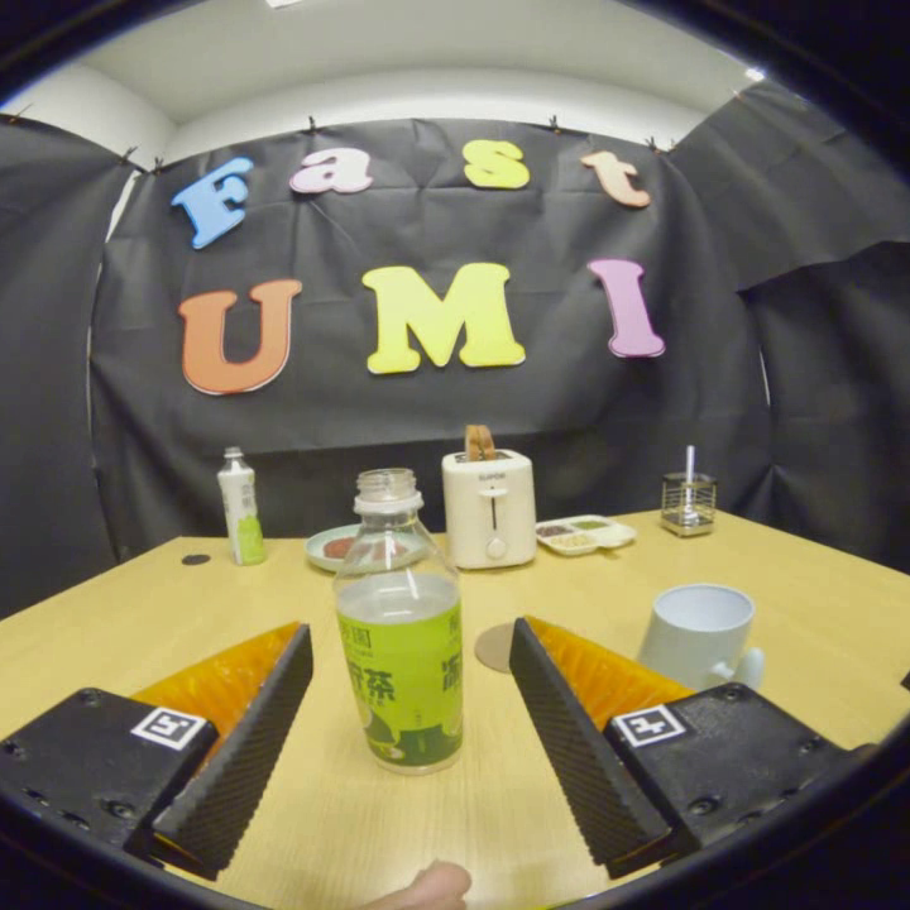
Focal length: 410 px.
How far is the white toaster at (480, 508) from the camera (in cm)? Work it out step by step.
Real size ≈ 11.4 cm
Edge pixels: (447, 511), (534, 505)
Apparent size = √((534 − 447)² + (511 − 505)²) = 87 px
Depth = focal length × real size ÷ apparent size = 410 × 11.4 ÷ 87 = 53.7 cm
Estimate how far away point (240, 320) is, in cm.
83.6
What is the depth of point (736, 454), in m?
0.82
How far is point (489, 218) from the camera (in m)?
0.85
